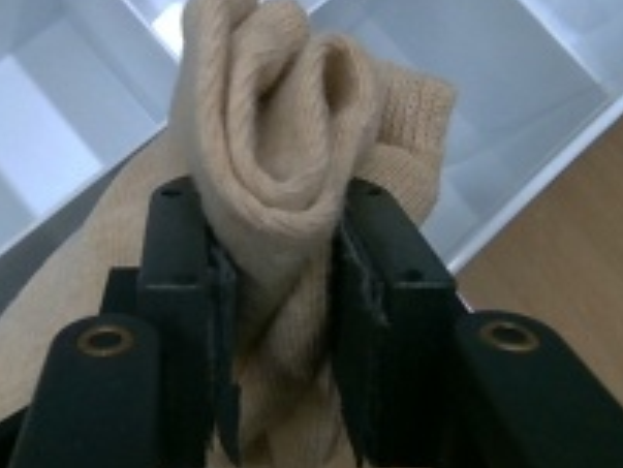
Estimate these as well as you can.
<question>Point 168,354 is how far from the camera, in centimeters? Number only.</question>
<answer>7.2</answer>
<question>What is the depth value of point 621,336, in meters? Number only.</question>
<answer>0.230</answer>
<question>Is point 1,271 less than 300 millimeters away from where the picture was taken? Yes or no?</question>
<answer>Yes.</answer>
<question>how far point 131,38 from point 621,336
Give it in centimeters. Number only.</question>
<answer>17.5</answer>
